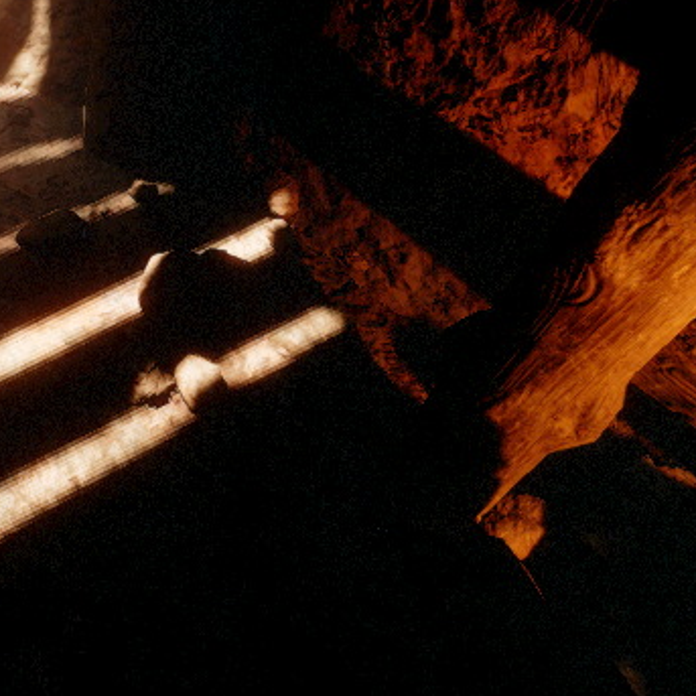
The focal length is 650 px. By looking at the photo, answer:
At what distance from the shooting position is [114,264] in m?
2.35

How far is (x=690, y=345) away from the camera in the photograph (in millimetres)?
1752

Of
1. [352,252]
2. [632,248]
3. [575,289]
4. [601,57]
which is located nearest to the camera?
[632,248]

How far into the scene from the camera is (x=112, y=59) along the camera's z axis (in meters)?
2.36

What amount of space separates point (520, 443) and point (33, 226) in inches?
69.4

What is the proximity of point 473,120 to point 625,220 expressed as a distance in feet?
3.60

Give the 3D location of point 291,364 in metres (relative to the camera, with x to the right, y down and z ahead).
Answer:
(-0.22, 0.05, 2.41)

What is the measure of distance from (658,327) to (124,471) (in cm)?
143

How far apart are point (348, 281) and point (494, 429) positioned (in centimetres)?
119

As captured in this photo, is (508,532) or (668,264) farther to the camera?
(508,532)

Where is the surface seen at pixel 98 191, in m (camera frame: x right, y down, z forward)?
(-1.05, -0.66, 2.54)

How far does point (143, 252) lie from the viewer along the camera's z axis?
8.05 ft

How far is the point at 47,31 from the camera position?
270 centimetres

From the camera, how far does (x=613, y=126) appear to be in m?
2.04

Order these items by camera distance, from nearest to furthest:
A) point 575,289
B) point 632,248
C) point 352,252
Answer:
point 632,248 → point 575,289 → point 352,252

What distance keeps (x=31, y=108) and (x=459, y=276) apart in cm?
203

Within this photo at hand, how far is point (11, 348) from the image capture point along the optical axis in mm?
1989

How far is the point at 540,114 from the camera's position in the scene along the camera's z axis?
2146 mm

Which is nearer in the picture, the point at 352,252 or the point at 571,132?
the point at 571,132

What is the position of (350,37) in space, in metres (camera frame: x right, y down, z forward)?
(0.01, -1.15, 2.33)

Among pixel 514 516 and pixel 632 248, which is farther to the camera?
pixel 514 516

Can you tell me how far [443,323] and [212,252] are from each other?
1.03 m

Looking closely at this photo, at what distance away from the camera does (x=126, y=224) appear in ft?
8.22
